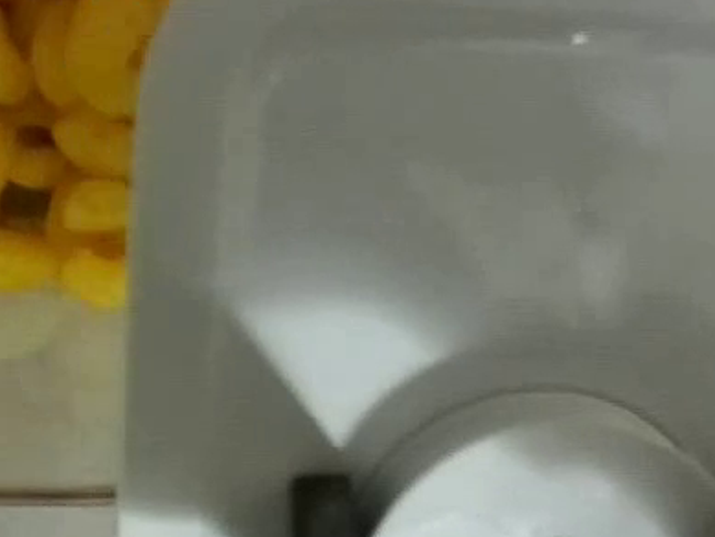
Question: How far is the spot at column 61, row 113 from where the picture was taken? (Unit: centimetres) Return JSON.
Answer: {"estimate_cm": 36.4}

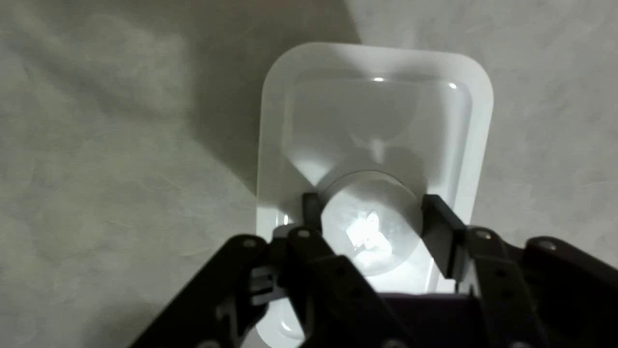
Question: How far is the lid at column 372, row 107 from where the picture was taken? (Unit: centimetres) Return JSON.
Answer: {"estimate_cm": 16.2}

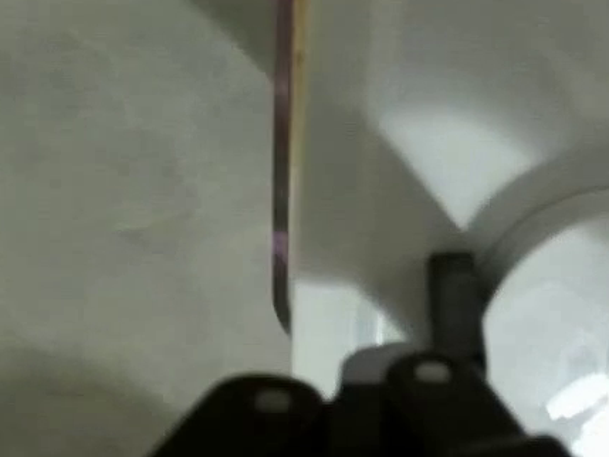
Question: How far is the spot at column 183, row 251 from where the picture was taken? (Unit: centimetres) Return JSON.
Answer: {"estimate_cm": 42.9}

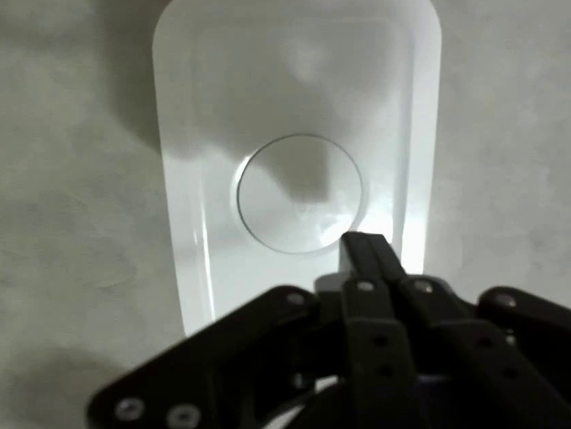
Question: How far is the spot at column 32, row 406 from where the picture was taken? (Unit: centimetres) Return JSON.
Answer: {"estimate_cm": 43.1}

